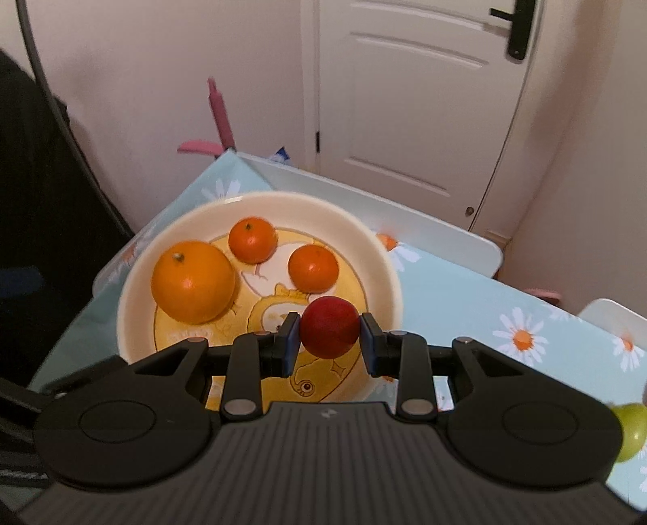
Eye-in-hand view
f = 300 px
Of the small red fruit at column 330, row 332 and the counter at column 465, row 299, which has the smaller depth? the small red fruit
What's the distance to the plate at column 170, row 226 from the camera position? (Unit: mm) 227 millimetres
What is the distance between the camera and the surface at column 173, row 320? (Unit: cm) 20.4 centimetres
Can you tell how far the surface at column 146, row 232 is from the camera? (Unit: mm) 216 millimetres
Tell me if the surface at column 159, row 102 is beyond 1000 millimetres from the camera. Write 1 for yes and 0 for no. 0
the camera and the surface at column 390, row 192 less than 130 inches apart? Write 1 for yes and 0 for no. 1
